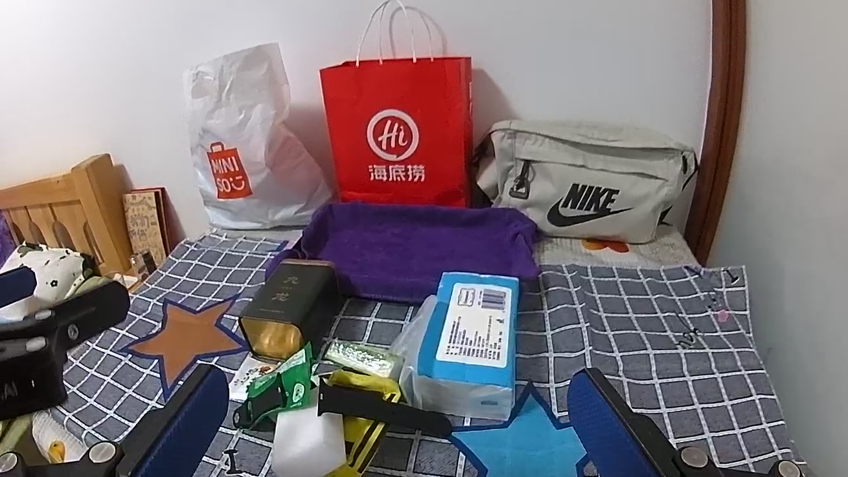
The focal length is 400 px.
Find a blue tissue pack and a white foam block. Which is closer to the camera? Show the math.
Blue tissue pack: pixel (468, 352), depth ≈ 35.2 cm
White foam block: pixel (309, 448), depth ≈ 24.9 cm
Comparison: 24.9 < 35.2
Answer: white foam block
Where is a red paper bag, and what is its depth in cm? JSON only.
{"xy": [399, 121], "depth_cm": 60.5}
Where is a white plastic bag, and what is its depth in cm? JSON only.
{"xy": [255, 174], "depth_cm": 61.5}
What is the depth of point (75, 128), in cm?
88.3
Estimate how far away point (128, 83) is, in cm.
77.9
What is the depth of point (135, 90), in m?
0.787
